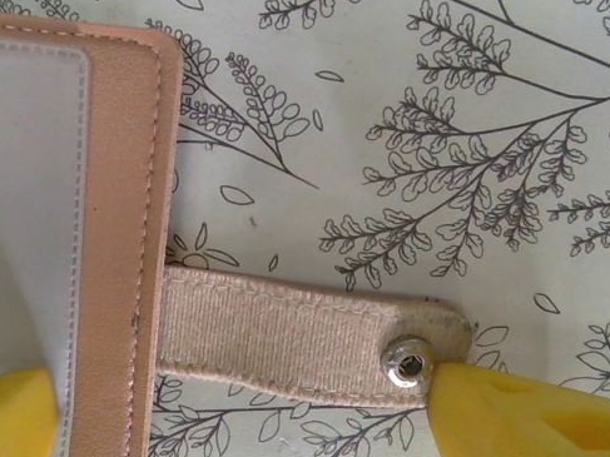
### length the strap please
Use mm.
56

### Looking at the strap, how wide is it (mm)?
23

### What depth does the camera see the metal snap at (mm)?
93

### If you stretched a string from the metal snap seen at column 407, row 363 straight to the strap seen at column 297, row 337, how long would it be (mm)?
21

